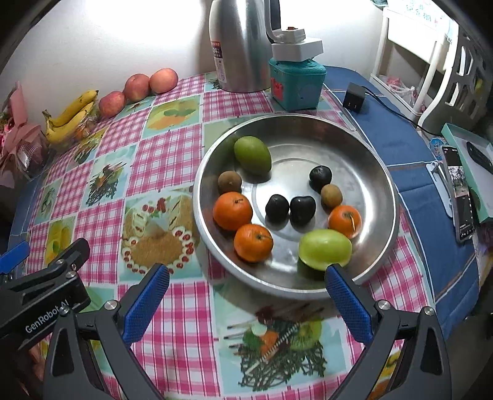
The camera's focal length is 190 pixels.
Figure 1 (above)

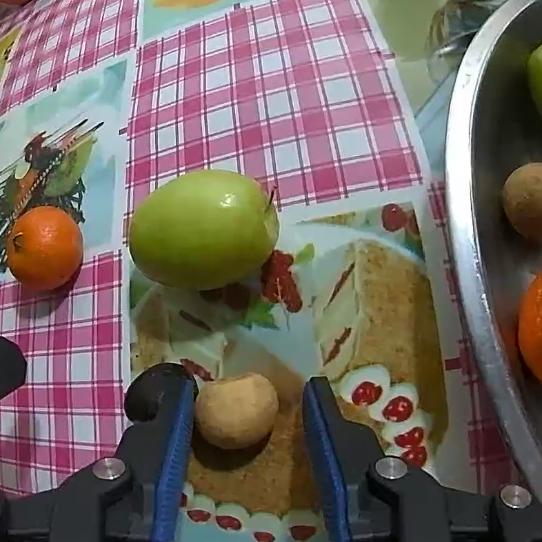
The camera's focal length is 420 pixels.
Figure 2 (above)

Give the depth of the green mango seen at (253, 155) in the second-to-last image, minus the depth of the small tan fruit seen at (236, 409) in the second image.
9.2 cm
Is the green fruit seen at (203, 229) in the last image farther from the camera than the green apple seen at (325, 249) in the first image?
no
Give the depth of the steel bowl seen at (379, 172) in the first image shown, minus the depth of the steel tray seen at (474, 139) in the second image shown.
8.8 cm
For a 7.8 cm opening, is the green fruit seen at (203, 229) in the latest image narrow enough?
yes
